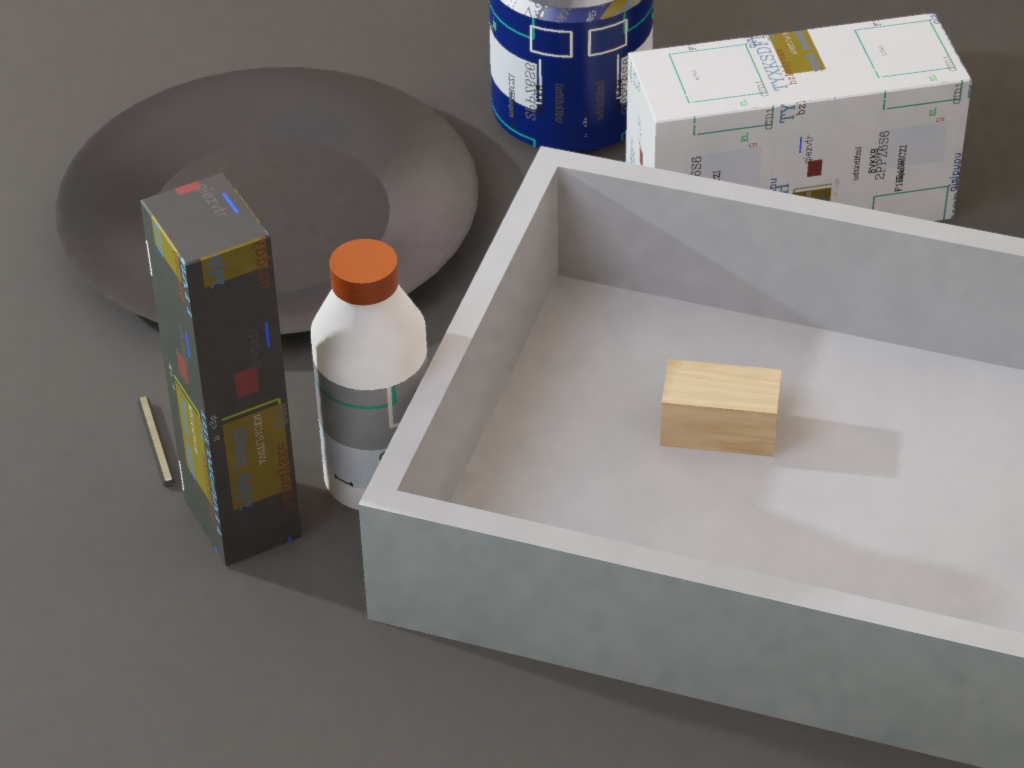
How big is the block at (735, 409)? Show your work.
True span ≈ 5.4 cm
Endpoints: (662, 402), (777, 413)
Span in the image = sqrt((777 - 662)^2 + (413 - 402)^2) = 116 px
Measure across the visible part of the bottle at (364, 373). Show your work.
True span ≈ 5.1 cm
Endpoints: (315, 378), (427, 368)
Span in the image = sqrt((427 - 315)^2 + (378 - 368)^2) = 112 px
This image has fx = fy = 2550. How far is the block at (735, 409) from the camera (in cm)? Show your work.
Distance from the camera = focal length * true span / span in the image = 2550 * 5.4 / 116 = 118.7 cm
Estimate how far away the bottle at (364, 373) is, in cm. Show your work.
Distance from the camera = focal length * true span / span in the image = 2550 * 5.1 / 112 = 116.1 cm
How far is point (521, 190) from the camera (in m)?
1.254
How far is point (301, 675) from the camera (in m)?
1.129
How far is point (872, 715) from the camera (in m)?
1.087
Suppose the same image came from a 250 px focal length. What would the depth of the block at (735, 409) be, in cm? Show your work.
Distance from the camera = focal length * true span / span in the image = 250 * 5.4 / 116 = 11.6 cm
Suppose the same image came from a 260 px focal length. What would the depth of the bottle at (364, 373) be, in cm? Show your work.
Distance from the camera = focal length * true span / span in the image = 260 * 5.1 / 112 = 11.8 cm
